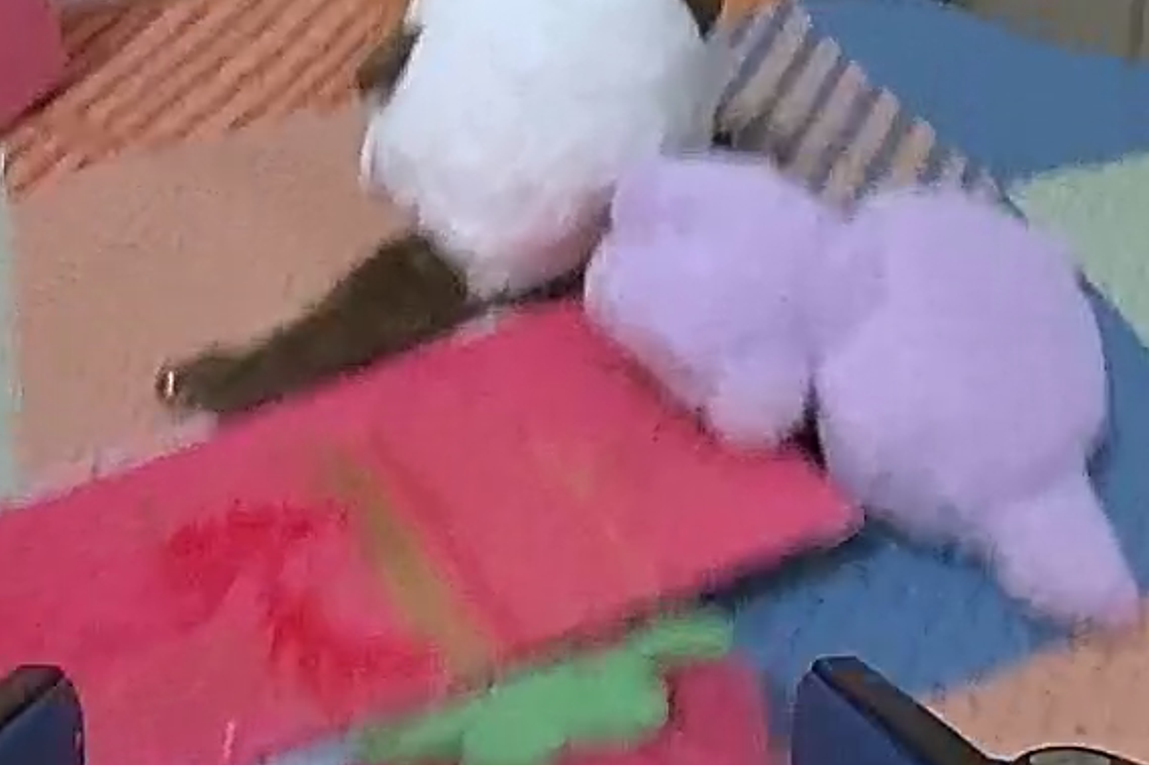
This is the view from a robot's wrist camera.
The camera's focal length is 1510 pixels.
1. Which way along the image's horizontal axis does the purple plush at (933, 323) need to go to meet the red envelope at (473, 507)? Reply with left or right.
left
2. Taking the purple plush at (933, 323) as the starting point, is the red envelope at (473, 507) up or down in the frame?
down
